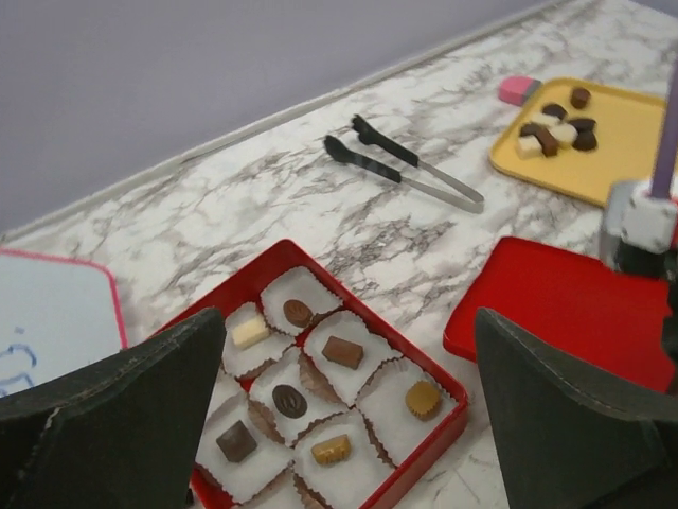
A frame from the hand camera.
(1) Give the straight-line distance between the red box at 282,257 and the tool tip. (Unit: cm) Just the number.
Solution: 35.1
